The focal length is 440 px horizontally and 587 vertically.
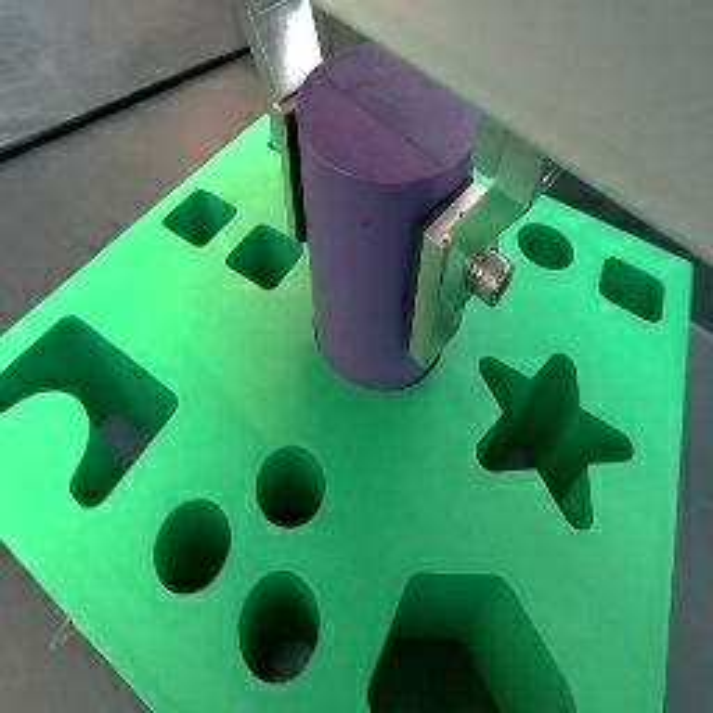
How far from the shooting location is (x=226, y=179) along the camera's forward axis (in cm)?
22.0

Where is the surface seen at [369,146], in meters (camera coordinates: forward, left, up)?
(0.111, -0.005, 0.040)

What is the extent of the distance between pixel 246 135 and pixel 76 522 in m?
0.175

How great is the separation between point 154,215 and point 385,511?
0.150m

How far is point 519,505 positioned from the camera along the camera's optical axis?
13.8 centimetres

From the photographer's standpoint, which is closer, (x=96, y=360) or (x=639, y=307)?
(x=96, y=360)

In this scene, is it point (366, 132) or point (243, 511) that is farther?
point (243, 511)

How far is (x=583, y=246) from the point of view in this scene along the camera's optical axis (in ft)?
0.677

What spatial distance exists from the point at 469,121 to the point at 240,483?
10.4 cm

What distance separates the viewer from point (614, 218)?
0.266 m

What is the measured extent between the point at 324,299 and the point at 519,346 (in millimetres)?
82

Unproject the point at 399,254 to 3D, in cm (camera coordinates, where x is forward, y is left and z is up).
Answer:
(11.9, -1.4, 2.1)

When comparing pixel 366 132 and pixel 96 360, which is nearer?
pixel 366 132

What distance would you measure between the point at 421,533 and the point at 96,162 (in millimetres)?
305

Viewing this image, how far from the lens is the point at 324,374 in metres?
0.161

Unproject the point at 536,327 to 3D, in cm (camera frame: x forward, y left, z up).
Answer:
(17.8, -7.7, 0.9)

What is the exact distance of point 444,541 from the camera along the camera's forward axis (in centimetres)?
13.1

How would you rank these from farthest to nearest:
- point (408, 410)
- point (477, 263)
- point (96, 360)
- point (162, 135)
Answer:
point (162, 135), point (96, 360), point (408, 410), point (477, 263)

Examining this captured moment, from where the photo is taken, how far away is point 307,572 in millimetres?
125

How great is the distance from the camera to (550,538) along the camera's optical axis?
5.22 inches

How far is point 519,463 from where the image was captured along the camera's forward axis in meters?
0.200

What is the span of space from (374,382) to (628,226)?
206 millimetres

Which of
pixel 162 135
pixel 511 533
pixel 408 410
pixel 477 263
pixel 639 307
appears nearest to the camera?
pixel 477 263
